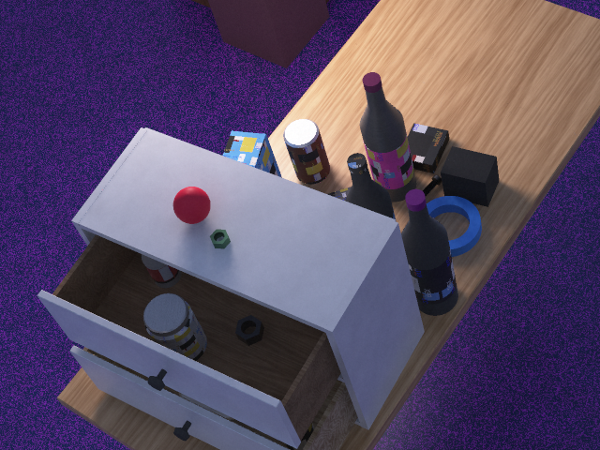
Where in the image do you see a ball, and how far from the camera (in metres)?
(191, 204), 1.789 metres

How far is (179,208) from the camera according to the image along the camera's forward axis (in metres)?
1.79

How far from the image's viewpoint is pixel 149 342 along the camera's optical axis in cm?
174.9

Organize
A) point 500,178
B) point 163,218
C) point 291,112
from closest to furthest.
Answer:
point 163,218 < point 500,178 < point 291,112

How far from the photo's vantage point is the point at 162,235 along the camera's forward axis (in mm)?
1832

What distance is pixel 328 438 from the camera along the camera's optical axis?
1.87 m

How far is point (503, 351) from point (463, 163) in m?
0.76

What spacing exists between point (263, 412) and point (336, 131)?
761 mm

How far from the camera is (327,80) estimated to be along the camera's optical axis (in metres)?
2.38

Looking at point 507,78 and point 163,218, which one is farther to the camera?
point 507,78

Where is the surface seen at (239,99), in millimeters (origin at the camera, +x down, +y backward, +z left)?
(-346, -3320, 167)

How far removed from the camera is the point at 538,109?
2.24m

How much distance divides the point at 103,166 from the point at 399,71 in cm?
118.9

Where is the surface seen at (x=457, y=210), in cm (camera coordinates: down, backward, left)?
(-2.6, -214.3, -28.0)

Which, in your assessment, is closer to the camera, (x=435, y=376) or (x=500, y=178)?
(x=500, y=178)

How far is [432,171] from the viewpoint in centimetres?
220.1

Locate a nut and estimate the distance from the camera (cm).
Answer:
[219,243], 178.6 cm

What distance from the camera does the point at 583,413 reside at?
261.7 cm

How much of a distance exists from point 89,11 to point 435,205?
6.041ft
